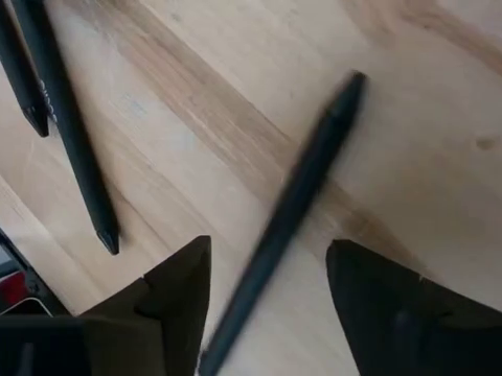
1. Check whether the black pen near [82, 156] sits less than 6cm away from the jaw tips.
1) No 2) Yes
1) No
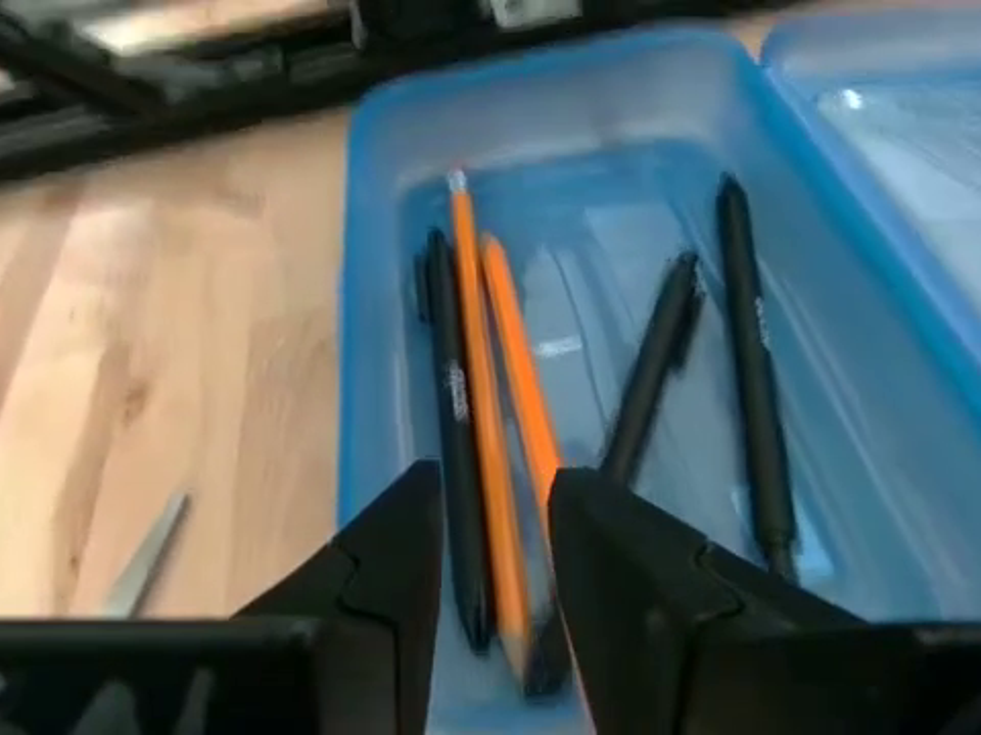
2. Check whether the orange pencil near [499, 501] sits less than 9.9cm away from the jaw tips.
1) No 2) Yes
2) Yes
